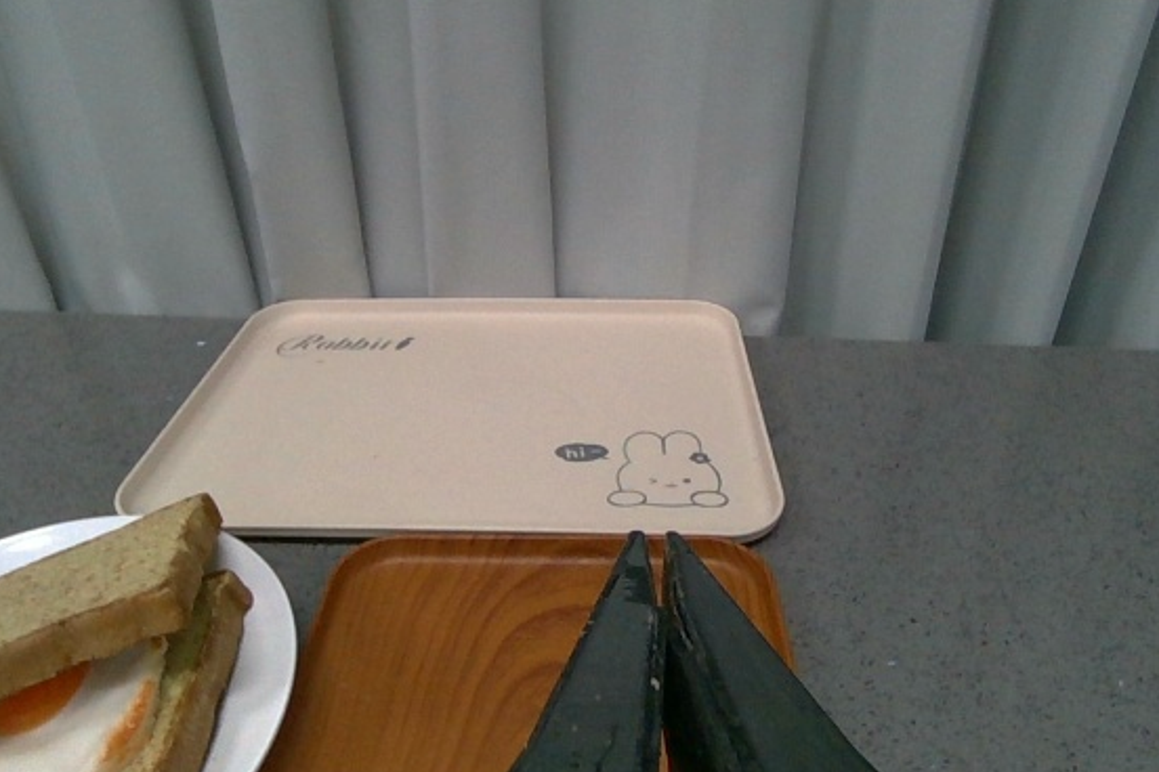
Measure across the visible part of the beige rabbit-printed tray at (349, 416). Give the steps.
Real span ≈ 37.7 cm
Edge pixels: (176, 415), (761, 421)
Span in pixels = √((761 - 176)² + (421 - 415)²) = 585 px
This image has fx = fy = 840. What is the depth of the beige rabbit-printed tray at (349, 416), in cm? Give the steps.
Depth = focal length · real span / span in pixels = 840 · 37.7 / 585 = 54.1 cm
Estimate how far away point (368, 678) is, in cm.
37.5
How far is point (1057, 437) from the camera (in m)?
0.526
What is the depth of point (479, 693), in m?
0.367
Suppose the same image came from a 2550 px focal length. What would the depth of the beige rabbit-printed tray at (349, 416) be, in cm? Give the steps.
Depth = focal length · real span / span in pixels = 2550 · 37.7 / 585 = 164.3 cm
